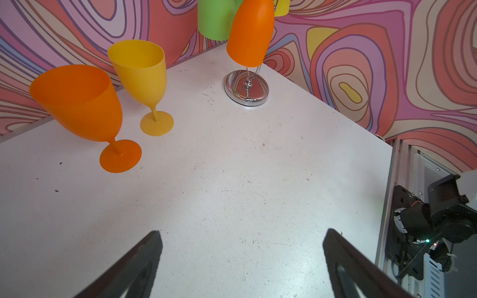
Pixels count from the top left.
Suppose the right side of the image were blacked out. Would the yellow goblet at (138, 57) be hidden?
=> no
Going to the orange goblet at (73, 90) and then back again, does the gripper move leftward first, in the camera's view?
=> yes
